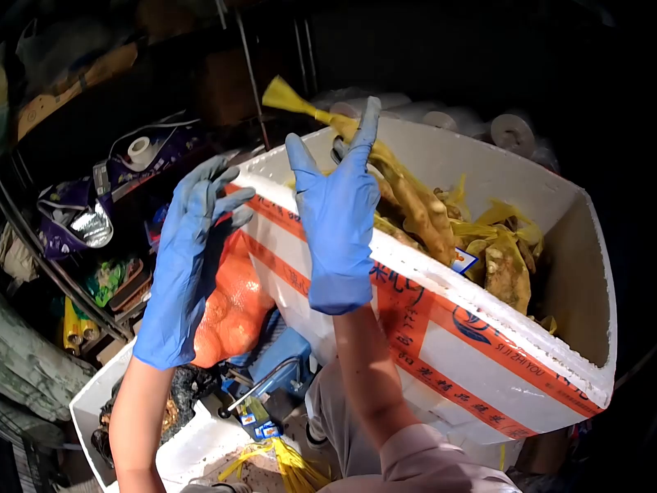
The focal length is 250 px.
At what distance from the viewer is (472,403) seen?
226mm

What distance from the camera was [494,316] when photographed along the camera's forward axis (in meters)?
0.166

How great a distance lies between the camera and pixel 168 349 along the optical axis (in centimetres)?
16.5

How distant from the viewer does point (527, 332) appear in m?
0.148

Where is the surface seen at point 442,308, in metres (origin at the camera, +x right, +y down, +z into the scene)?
(0.094, 0.050, 0.187)

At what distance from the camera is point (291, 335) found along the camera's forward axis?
716mm

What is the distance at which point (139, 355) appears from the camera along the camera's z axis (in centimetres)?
15.6

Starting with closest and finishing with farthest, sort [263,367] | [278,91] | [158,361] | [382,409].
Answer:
[158,361]
[278,91]
[382,409]
[263,367]

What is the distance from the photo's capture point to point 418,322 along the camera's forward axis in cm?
22.3

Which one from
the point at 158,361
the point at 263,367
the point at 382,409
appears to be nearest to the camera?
the point at 158,361

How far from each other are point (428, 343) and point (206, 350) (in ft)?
2.037

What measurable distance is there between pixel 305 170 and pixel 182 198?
0.354ft

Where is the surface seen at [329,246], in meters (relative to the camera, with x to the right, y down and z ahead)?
(0.001, 0.000, 0.186)

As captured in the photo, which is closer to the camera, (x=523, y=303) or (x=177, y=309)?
(x=177, y=309)

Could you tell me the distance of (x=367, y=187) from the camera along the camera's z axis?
198mm

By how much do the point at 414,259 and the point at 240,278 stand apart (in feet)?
2.060

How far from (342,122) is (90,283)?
1222mm

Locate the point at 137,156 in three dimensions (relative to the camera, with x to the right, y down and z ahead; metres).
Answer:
(-0.710, -0.349, 0.704)

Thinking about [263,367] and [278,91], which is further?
[263,367]

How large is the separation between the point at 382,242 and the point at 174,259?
17.9 centimetres

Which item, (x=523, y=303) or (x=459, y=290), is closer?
(x=459, y=290)

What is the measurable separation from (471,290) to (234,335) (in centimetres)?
70.4

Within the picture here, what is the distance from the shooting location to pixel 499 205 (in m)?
0.329
